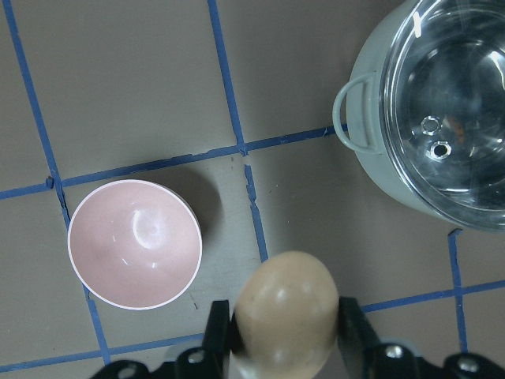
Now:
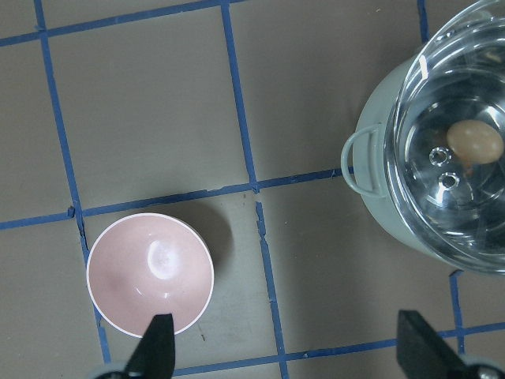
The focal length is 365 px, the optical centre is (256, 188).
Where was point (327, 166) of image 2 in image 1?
[318, 125]
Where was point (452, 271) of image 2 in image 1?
[451, 230]
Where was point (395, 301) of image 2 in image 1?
[392, 262]
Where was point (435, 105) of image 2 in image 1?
[434, 52]
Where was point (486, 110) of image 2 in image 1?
[489, 56]
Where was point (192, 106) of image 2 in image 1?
[171, 63]
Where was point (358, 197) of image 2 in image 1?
[352, 155]
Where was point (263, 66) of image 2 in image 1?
[246, 16]
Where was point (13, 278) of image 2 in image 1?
out of view
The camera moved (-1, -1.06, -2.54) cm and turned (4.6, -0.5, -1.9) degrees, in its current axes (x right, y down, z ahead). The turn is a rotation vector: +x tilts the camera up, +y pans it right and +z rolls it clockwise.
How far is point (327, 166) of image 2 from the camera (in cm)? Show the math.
Match in image 1: (318, 125)
Lens distortion: small
Without the rotation = (318, 125) rotated by (-4.6, 0.5, 1.9) degrees = (322, 157)
Parallax in y = 157 − 166 = -9 px, too small to triangulate
Depth ≈ 47.4 cm
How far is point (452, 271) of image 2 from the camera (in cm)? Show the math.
Match in image 1: (451, 230)
Lens distortion: small
Without the rotation = (451, 230) rotated by (-4.6, 0.5, 1.9) degrees = (456, 267)
Parallax in x = 456 − 452 = 4 px, too small to triangulate
Depth ≈ 48.0 cm
